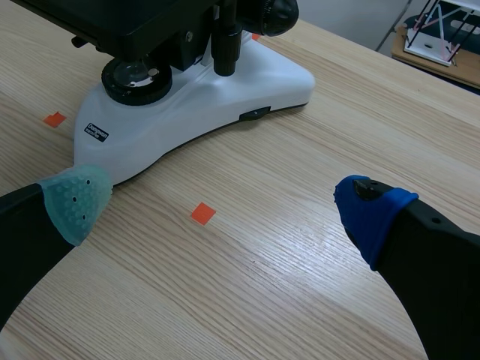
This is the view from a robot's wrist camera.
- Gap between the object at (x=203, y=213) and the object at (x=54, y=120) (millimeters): 197
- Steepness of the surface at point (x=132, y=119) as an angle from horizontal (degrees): 20
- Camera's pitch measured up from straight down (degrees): 31
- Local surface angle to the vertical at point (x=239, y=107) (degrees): 6
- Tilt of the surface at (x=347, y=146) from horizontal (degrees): 0
